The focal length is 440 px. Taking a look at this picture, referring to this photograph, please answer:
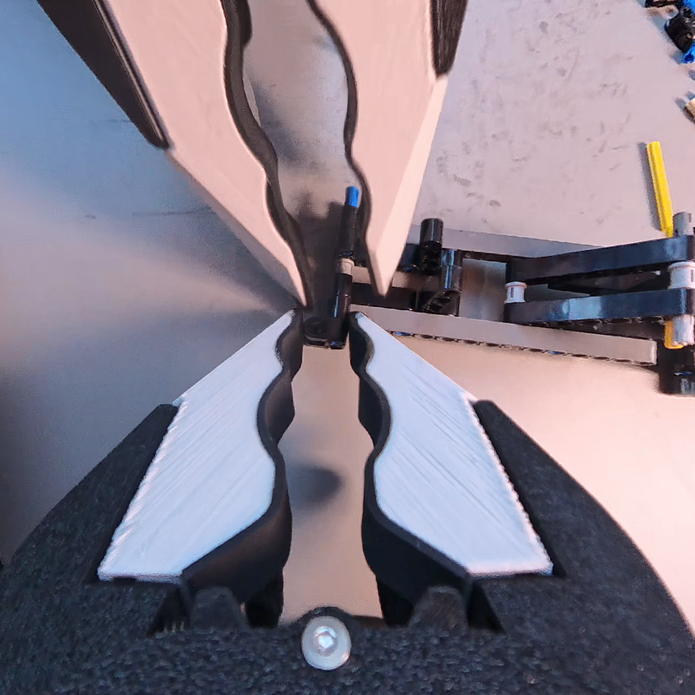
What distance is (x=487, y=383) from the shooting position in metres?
0.172

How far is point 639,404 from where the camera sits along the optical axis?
0.182 metres

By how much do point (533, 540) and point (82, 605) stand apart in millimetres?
65

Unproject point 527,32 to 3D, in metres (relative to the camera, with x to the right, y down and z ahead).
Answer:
(0.078, -0.137, 0.200)

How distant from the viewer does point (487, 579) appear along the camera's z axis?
6.2 cm

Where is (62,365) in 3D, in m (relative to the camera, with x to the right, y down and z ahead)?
(-0.096, 0.007, 0.143)

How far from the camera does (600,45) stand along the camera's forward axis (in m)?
0.207

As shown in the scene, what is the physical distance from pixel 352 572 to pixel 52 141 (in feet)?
0.609

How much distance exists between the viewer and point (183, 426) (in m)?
0.087

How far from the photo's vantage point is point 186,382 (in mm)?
150

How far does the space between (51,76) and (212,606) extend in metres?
0.189

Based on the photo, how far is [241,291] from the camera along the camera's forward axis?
0.521 ft

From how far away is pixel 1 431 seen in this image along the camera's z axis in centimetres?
13.6

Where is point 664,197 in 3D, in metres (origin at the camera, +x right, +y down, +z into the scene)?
(0.134, -0.063, 0.195)

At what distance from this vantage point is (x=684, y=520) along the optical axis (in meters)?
0.178
